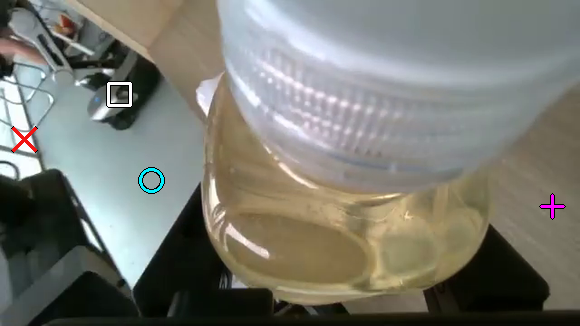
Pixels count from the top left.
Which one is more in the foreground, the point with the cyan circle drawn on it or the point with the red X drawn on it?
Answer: The point with the cyan circle drawn on it is in front.
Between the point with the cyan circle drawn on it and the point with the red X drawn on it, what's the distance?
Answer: They're about 5.7 feet apart.
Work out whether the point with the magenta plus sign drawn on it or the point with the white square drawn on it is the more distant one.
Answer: That would be the point with the white square drawn on it.
